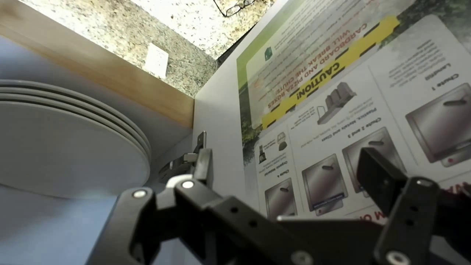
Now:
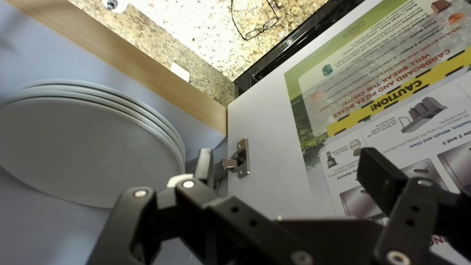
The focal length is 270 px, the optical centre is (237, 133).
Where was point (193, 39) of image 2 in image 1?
[172, 16]
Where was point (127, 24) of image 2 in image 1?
[98, 3]
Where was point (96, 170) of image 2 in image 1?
[60, 166]
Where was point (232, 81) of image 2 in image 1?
[215, 59]
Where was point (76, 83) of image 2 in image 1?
[22, 83]
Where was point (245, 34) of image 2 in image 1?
[225, 11]
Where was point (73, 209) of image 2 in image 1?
[46, 201]
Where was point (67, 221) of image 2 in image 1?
[40, 212]
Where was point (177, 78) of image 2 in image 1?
[137, 71]
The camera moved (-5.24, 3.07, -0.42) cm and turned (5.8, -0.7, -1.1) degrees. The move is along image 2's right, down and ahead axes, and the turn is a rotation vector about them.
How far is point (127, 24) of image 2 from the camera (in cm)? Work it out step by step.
Same point in image 1: (98, 3)
Lens distortion: small
Corrected for the turn = (98, 3) rotated by (-5.8, 0.7, 1.1) degrees = (110, 33)
Shift in x = 110 - 127 = -17 px
Pixels from centre = 110 - 237 = -127 px
Depth = (focal length · move right - pixels from centre · move ahead) / shift = (270 · (-5.24) - (-127) · (-0.42)) / (-17) = (-1414.8 - 53.34) / (-17) = -1468.14 / (-17) = 86.4 cm
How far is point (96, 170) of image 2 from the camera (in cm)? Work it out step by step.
Same point in image 1: (60, 166)
Lens distortion: small
Corrected for the turn = (60, 166) rotated by (-5.8, 0.7, 1.1) degrees = (61, 190)
Shift in x = 61 - 96 = -35 px
Pixels from centre = 61 - 237 = -176 px
Depth = (focal length · move right - pixels from centre · move ahead) / shift = (270 · (-5.24) - (-176) · (-0.42)) / (-35) = (-1414.8 - 73.92) / (-35) = -1488.72 / (-35) = 42.5 cm
